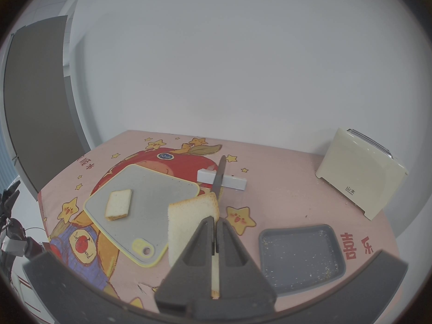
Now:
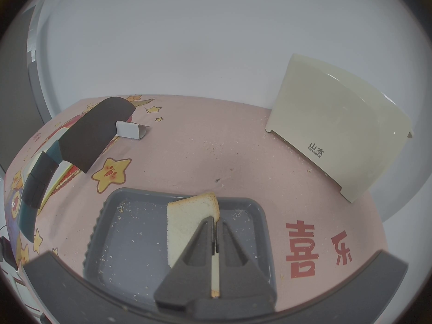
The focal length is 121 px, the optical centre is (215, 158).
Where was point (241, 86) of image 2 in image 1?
[291, 137]
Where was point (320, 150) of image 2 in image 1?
[352, 191]
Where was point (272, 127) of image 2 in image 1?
[321, 175]
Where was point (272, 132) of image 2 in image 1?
[321, 178]
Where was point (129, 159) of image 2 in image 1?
[247, 207]
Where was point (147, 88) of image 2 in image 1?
[210, 133]
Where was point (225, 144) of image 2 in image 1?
[299, 191]
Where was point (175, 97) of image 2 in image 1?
[239, 144]
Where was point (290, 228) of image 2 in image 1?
[342, 236]
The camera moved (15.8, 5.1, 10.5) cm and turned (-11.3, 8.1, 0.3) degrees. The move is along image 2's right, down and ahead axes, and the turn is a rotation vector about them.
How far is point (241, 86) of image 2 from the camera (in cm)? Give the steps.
Match in image 1: (291, 137)
Lens distortion: too large to triangulate
Depth by eye ≈ 33.5 cm
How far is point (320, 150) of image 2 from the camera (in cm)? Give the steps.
Match in image 1: (352, 191)
Lens distortion: too large to triangulate
Depth by eye ≈ 15.9 cm
